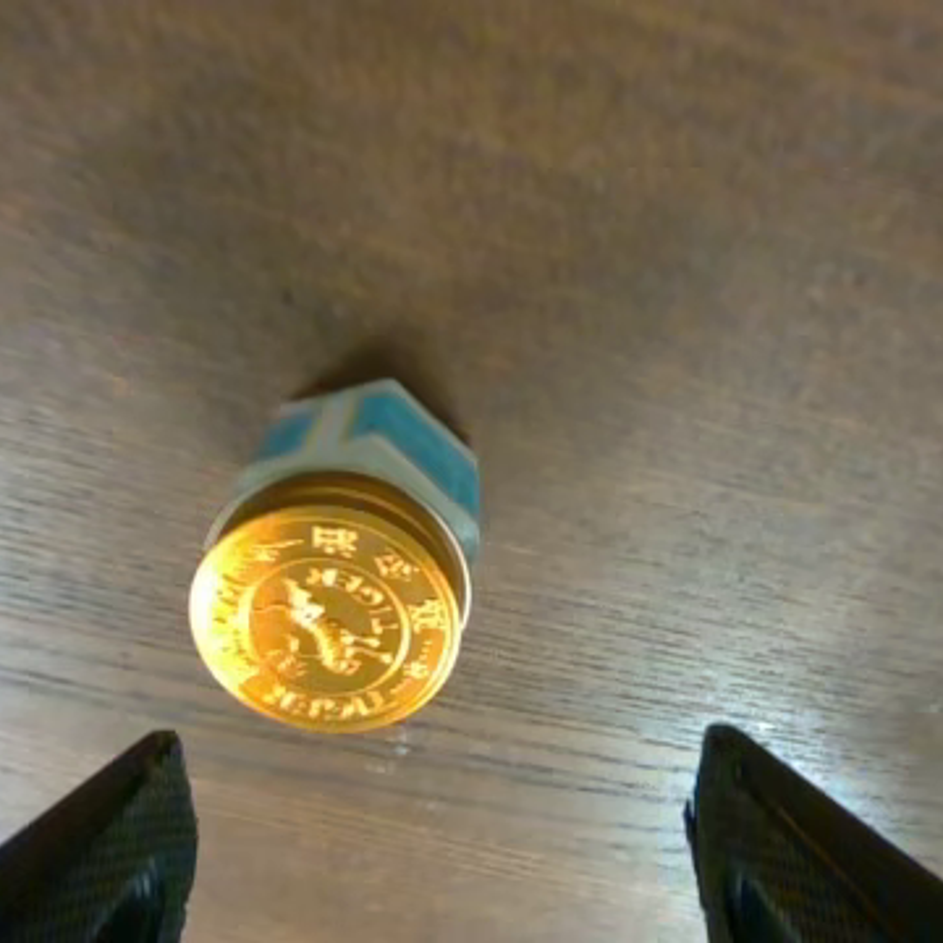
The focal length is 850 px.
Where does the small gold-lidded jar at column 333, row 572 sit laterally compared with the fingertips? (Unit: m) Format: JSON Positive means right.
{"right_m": -0.015}
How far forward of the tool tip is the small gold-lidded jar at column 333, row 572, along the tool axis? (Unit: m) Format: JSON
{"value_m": 0.027}
